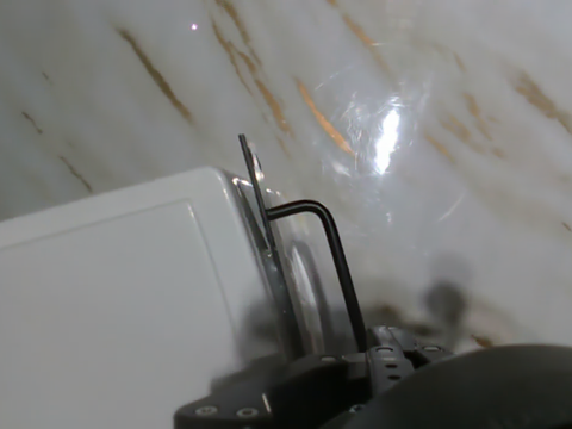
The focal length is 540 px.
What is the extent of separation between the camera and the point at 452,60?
0.39m

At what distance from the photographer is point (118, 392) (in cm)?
20.5

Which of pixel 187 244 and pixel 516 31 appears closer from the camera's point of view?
pixel 187 244

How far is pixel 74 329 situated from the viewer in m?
0.21

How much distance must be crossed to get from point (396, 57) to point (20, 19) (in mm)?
286

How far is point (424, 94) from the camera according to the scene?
1.287ft

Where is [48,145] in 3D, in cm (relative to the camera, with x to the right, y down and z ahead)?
(-18.1, -5.2, 41.6)

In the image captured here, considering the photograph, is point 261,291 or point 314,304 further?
point 314,304

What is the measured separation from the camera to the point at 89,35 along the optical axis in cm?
41.3

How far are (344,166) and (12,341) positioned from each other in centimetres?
25.5

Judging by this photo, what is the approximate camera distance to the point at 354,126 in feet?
1.30

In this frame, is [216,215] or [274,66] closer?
[216,215]

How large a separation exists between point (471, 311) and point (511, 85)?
166mm

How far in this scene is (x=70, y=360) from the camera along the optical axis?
8.13 inches

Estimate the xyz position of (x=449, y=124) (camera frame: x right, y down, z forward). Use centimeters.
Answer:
(11.9, -6.5, 39.1)

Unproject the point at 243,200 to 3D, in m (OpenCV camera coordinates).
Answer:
(-0.017, -0.005, 0.214)

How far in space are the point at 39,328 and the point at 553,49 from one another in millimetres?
373

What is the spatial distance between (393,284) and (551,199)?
128mm

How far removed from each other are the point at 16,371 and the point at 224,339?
8.2 centimetres

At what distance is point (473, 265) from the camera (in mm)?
390

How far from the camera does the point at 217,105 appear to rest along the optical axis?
405mm
